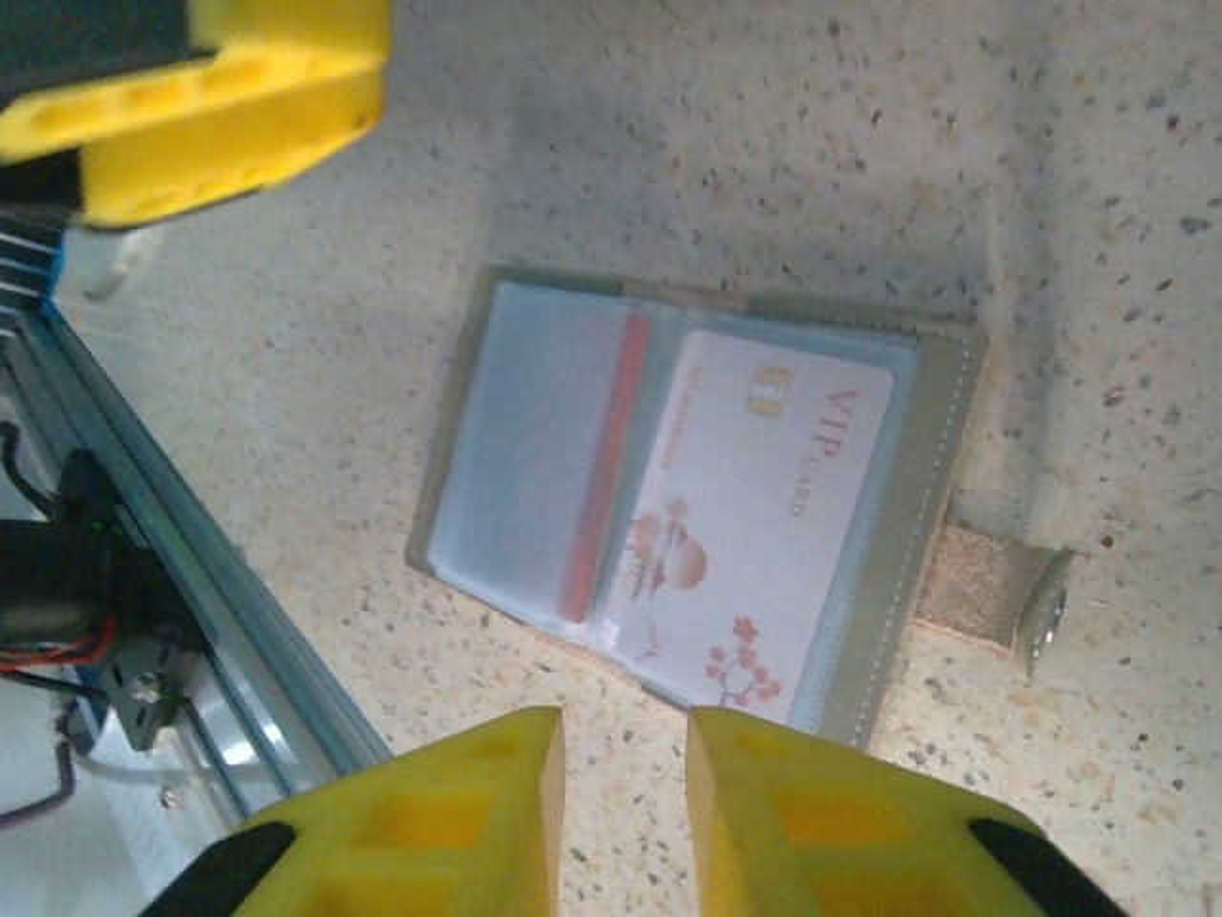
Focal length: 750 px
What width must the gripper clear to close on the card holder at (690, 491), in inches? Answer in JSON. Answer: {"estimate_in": 3.8}
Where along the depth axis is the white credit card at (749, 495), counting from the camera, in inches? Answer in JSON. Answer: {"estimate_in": 6.9}
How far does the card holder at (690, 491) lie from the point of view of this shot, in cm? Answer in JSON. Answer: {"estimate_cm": 18.6}
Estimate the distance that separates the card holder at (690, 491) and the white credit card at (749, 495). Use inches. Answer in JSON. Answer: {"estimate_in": 0.6}
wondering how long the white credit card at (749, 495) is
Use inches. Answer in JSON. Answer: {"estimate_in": 3.5}
